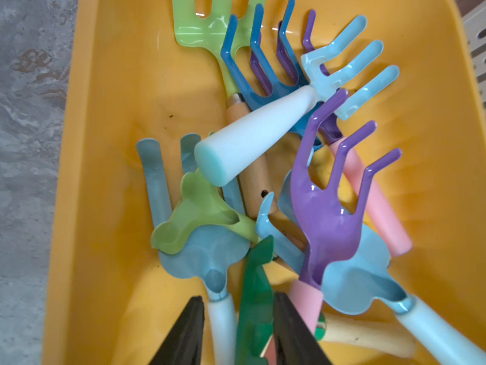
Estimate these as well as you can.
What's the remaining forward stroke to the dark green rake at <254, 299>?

0.020 meters

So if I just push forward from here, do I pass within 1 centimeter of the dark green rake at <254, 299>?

Nope

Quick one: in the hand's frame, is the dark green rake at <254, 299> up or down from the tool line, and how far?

Down: 0.025 meters

